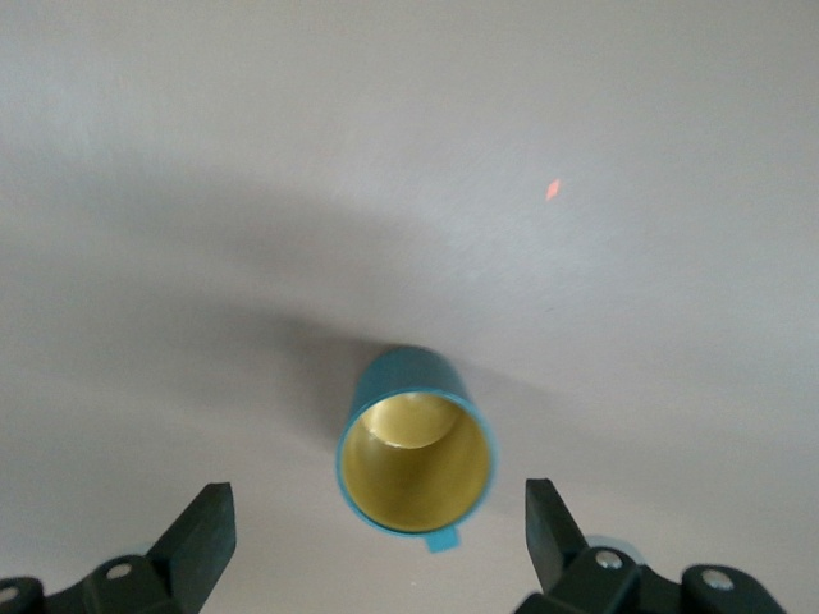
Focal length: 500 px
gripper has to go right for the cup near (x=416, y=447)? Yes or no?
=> Yes
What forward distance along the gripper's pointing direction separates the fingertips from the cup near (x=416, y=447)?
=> Approximately 171 mm.
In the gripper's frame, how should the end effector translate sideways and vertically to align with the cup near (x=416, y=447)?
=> Right by 15 mm; down by 55 mm.
